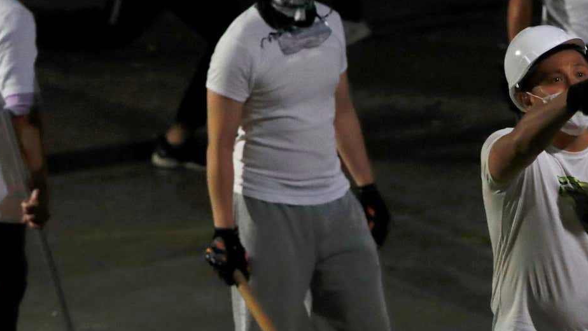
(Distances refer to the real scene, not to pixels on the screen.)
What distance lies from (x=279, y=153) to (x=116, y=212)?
6.44 meters

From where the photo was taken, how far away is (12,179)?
36.8 ft

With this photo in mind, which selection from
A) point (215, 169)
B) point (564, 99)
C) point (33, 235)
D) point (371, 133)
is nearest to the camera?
point (564, 99)

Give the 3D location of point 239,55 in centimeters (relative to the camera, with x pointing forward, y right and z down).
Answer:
(1031, -17, -35)

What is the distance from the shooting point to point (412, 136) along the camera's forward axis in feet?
63.6

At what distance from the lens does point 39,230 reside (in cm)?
1147

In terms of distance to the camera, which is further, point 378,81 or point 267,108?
point 378,81

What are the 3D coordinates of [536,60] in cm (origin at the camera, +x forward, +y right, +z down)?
(836, 63, -27)

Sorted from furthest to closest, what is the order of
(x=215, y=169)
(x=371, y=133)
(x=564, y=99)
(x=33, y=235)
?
1. (x=371, y=133)
2. (x=33, y=235)
3. (x=215, y=169)
4. (x=564, y=99)

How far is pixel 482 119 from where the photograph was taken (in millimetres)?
20012

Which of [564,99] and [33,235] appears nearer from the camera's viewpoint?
[564,99]

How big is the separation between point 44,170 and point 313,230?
3.94ft

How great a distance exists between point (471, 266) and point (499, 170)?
7.11 m

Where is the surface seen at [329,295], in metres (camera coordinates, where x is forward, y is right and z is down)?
(10.81, 0.12, 0.44)

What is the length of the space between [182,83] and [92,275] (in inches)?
253

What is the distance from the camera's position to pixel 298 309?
10.7 metres

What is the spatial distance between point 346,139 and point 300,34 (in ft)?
2.27

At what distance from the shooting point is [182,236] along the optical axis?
16189 mm

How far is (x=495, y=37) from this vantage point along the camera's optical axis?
24.0 metres

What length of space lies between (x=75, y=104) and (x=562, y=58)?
12631 mm

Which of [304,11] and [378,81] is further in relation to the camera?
[378,81]

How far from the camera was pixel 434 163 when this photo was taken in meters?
18.4

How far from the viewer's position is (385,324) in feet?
35.8
